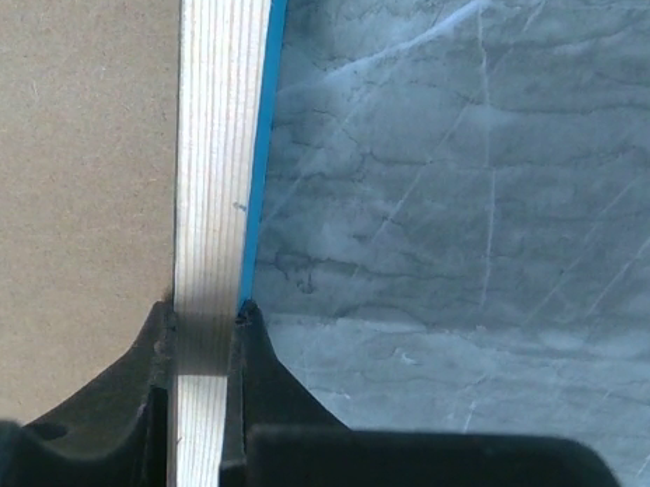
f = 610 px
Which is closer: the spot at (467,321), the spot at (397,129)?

the spot at (397,129)

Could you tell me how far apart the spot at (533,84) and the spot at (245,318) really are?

approx. 73 mm

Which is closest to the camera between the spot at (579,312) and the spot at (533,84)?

the spot at (533,84)

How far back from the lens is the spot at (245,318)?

approx. 131 mm

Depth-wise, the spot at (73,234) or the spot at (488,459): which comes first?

the spot at (488,459)

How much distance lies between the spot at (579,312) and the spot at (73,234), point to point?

approx. 123 mm

